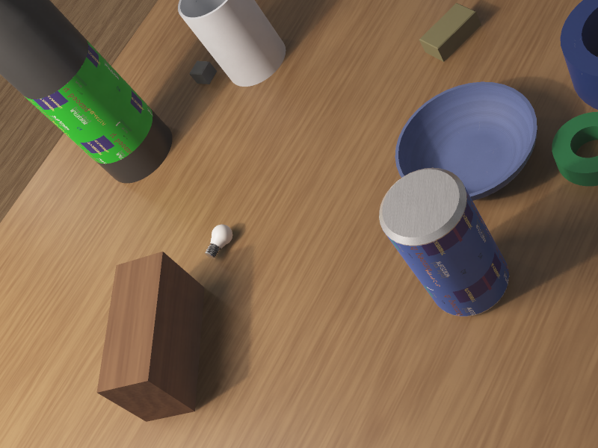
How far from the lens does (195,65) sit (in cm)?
97.9

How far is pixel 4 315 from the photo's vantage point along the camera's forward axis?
92.6cm

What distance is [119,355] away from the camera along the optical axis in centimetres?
71.0

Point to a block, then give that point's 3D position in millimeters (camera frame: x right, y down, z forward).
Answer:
[202,72], at (-113, -179, 967)

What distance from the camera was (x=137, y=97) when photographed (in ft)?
2.99

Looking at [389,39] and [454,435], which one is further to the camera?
[389,39]

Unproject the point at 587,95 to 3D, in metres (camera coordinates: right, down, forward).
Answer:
(0.247, -0.110, 0.702)

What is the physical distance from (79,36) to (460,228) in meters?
0.47

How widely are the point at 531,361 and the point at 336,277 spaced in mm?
197

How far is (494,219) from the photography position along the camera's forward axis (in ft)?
2.28

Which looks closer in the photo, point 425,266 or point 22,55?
point 425,266

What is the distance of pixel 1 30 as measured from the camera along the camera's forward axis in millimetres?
770

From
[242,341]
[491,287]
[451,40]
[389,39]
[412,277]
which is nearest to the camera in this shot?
[491,287]

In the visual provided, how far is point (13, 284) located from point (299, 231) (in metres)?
0.37

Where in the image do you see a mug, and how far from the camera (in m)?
(236, 37), 0.886 m

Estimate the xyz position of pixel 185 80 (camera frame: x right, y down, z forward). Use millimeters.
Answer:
(-139, -177, 1007)

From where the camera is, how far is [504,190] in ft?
2.32

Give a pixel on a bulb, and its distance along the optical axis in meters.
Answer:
[219,240], 0.810 meters

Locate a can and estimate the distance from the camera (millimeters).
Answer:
[445,241], 570 millimeters

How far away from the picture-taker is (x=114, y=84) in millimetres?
874

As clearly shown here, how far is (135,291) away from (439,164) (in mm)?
300
